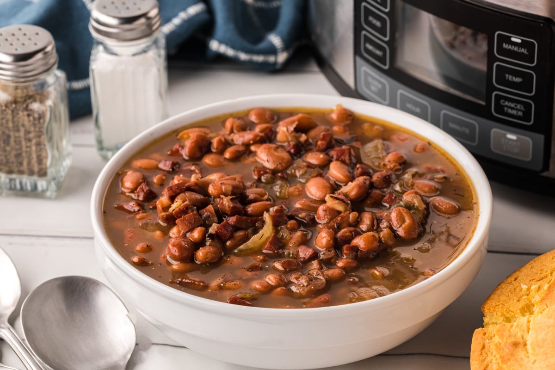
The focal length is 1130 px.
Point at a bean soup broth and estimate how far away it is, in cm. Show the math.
Pixel: (289, 208)
Endpoints: (103, 208), (475, 208)
Size in pixels = 475 - 103 = 372 px
True size: about 16.6 cm
Depth = focal length * true size / size in pixels = 1130 * 16.6 / 372 = 50.4 cm
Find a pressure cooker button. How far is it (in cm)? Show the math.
Pixel: (511, 144)
Endpoints: (491, 137), (531, 152)
Size in pixels = sqrt((531 - 491)^2 + (152 - 137)^2) = 43 px
True size: about 2.1 cm
Depth = focal length * true size / size in pixels = 1130 * 2.1 / 43 = 55.2 cm
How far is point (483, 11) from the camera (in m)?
0.517
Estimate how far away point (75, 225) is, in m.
0.583
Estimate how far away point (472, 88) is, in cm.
55.0
